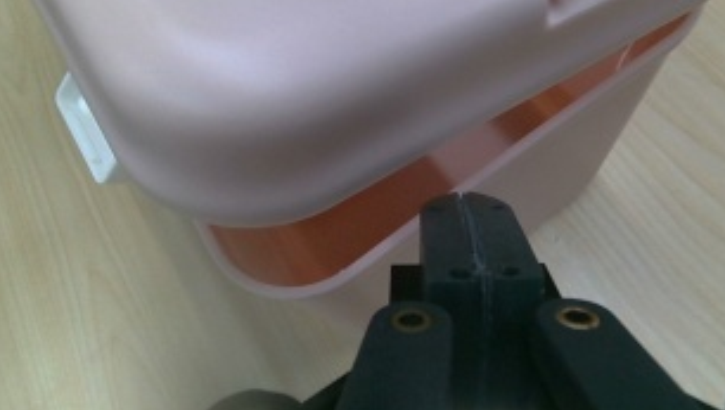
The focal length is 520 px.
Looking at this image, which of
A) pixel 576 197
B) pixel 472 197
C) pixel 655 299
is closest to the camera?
pixel 472 197

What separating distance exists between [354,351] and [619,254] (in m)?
0.134

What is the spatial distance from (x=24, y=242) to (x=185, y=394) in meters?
0.133

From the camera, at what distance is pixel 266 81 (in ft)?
0.274

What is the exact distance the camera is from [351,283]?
13.3cm

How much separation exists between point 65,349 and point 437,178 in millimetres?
206

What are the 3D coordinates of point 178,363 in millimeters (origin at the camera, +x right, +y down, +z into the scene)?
(-88, 77, 259)

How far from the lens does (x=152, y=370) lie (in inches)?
10.25

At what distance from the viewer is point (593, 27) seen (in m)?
0.107

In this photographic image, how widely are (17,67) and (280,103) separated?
34.8 centimetres

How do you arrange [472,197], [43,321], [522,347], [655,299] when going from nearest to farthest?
[522,347] → [472,197] → [655,299] → [43,321]

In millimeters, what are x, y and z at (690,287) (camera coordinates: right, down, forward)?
(151, 38, 222)

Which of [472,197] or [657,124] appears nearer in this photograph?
[472,197]

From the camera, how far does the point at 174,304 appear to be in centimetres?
27.1

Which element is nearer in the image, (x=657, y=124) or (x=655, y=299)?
(x=655, y=299)

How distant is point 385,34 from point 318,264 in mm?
187

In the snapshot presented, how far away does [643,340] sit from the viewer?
21.9 centimetres

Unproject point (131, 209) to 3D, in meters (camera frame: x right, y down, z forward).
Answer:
(-0.126, 0.003, 0.297)

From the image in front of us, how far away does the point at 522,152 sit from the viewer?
15.2cm

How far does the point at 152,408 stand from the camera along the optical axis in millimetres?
254

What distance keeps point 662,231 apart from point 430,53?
199 millimetres

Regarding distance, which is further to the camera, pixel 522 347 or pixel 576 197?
pixel 576 197

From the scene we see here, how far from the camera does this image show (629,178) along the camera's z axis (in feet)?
0.803
